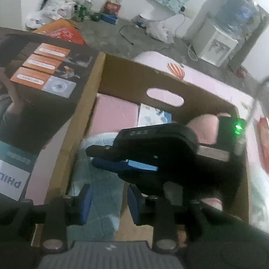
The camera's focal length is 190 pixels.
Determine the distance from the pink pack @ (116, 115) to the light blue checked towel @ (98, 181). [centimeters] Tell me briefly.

About 13.9 cm, straight-line.

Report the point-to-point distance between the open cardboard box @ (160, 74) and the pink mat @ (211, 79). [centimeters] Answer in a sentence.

I'd say 35.9 cm.

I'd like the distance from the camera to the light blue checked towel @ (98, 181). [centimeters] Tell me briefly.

26.1 cm, roughly.

